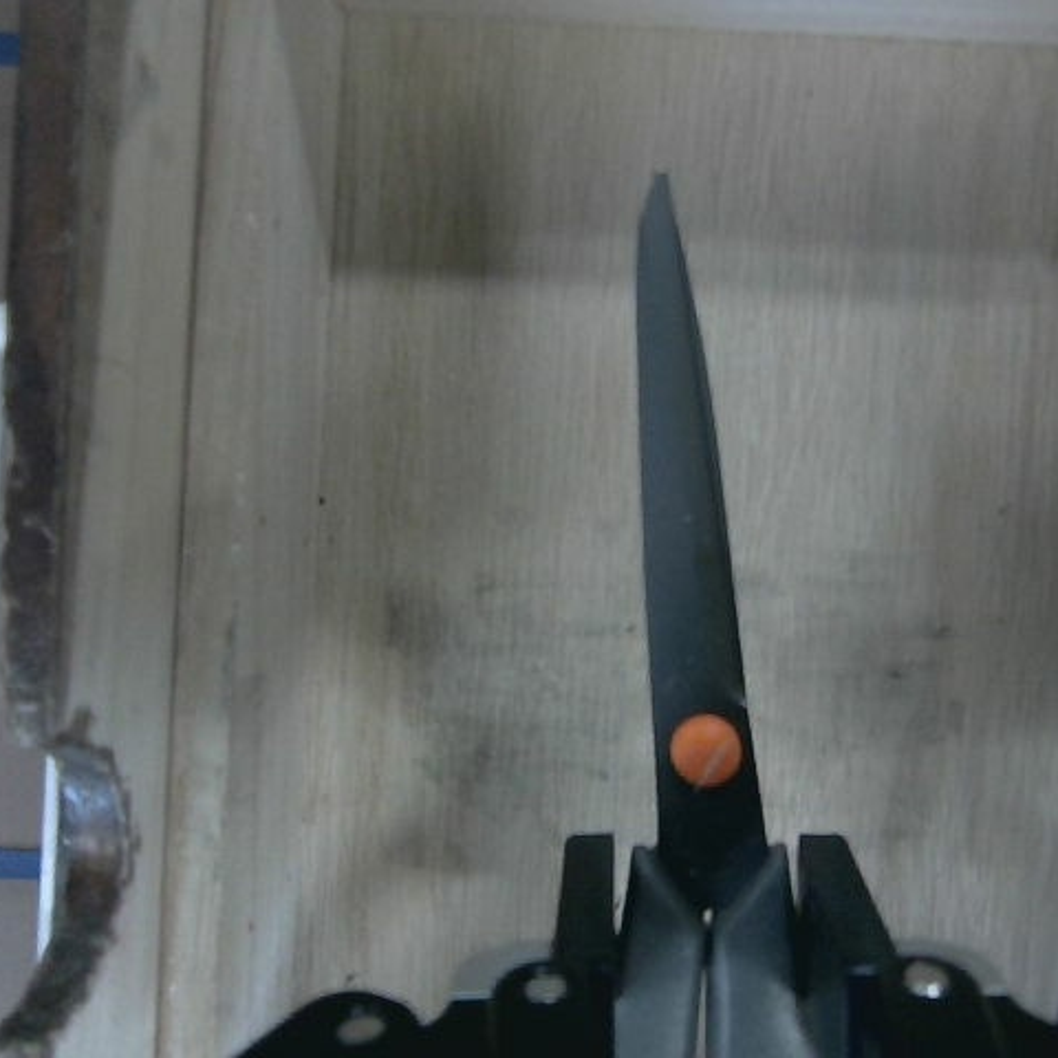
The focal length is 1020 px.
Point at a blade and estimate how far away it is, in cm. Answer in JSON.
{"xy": [710, 827], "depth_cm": 14.4}
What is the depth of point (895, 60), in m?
0.196
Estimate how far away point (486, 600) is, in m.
0.201
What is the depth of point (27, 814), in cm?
30.9
